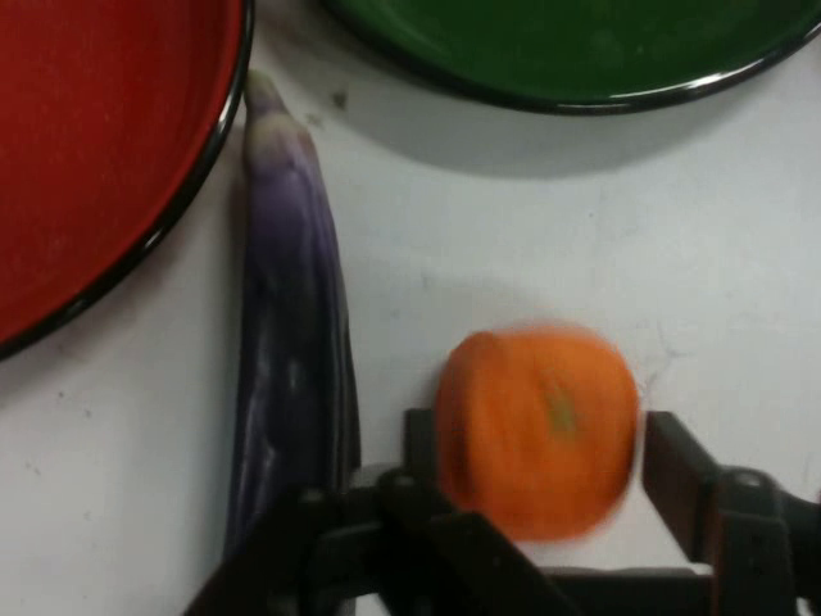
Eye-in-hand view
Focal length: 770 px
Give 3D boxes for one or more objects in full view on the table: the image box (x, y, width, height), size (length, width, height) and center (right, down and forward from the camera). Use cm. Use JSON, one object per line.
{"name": "purple eggplant", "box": [226, 71, 134, 482], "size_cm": [14.1, 3.3, 3.7], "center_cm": [-3.4, -0.3, 24.2]}

